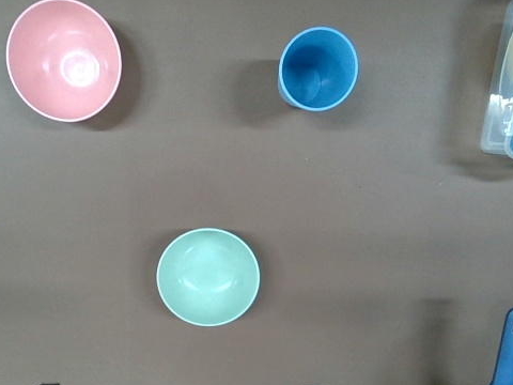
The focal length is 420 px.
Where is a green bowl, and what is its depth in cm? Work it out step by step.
Position in the image: (208, 273)
Edges: (157, 276), (259, 276)
Size in the image = 259 - 157 = 102 px
Actual size ~ 13.8 cm
Depth = focal length * actual size / size in the image = 420 * 13.8 / 102 = 56.8 cm
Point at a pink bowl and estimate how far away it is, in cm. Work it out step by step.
Position in the image: (64, 62)
Edges: (6, 59), (121, 59)
Size in the image = 121 - 6 = 115 px
Actual size ~ 13.4 cm
Depth = focal length * actual size / size in the image = 420 * 13.4 / 115 = 48.9 cm
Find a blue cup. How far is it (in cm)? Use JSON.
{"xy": [319, 62], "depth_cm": 49.7}
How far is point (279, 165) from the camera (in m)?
0.559
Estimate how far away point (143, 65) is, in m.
0.530
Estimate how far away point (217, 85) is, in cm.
53.5
